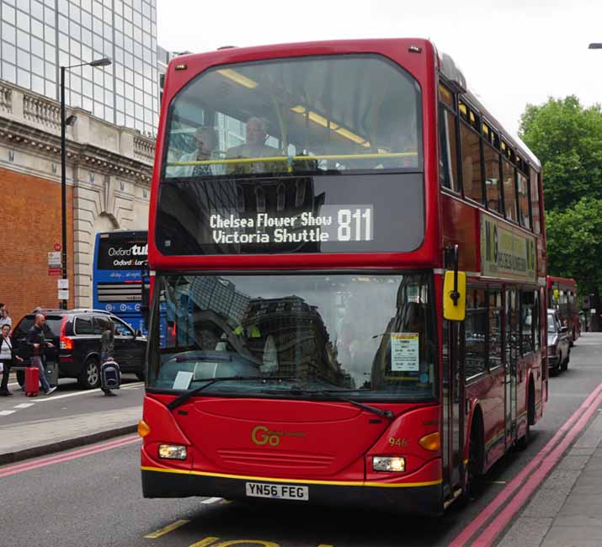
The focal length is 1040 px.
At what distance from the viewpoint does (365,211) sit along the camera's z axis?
7.77 metres

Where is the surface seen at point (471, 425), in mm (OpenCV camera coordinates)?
(1492, 1333, 9156)

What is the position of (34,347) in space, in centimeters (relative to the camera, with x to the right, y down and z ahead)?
(-543, 150, 2122)

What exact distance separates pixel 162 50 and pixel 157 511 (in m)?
60.5

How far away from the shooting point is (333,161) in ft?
26.1

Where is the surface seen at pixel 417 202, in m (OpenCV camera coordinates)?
(0.86, -0.52, 7.70)

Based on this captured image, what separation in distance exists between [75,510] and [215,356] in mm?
2296

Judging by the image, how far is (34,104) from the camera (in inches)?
1276

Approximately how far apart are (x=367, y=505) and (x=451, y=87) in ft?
11.7

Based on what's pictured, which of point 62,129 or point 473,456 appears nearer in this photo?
point 473,456

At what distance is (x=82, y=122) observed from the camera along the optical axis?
35875mm

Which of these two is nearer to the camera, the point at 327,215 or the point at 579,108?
the point at 327,215

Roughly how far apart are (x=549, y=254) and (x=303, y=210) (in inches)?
2147

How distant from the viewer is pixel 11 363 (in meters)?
22.0

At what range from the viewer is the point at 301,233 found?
7898 millimetres

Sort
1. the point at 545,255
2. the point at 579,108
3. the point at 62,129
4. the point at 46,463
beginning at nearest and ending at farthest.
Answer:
1. the point at 46,463
2. the point at 545,255
3. the point at 62,129
4. the point at 579,108

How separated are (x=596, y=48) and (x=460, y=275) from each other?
1531cm

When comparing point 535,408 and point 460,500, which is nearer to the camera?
point 460,500

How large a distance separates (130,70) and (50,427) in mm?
32738

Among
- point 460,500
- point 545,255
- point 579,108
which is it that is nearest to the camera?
point 460,500

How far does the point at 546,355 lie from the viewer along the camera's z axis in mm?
14914

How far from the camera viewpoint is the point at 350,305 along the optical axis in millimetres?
7730

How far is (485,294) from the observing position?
987 cm
